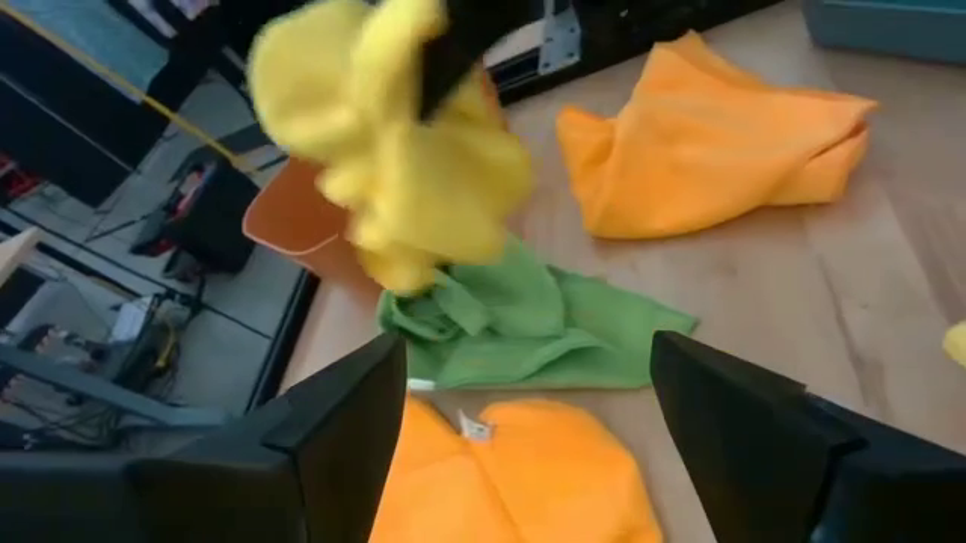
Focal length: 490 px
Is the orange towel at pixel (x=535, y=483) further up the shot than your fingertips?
No
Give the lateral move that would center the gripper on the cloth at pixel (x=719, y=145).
Right by 16.5 cm
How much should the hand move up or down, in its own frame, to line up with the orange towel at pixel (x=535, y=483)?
Down by 16.8 cm
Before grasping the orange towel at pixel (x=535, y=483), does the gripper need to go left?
No
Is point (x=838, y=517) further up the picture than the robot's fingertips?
No
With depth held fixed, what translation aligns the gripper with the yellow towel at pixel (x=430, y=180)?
Left by 3.8 cm, then up by 1.8 cm
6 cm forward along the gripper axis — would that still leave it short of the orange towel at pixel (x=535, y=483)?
Yes
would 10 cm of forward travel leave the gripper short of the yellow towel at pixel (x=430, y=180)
Yes
